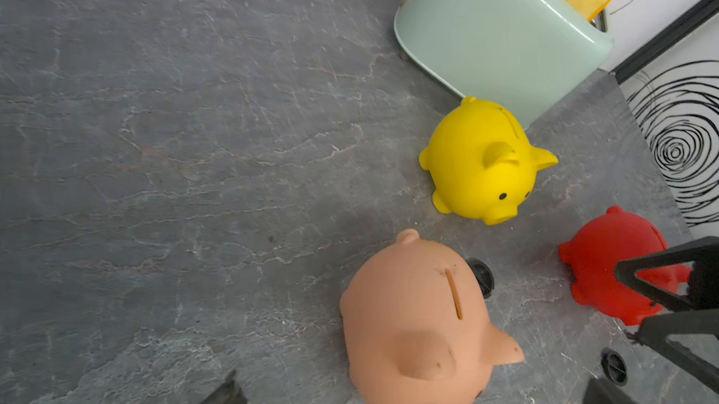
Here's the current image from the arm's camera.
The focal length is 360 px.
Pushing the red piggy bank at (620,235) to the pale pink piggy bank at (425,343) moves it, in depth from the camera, closer
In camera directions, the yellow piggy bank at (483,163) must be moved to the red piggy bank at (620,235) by 16.7 centimetres to the right, 7.0 centimetres down and 7.4 centimetres forward.
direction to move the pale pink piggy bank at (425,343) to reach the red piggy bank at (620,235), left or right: right
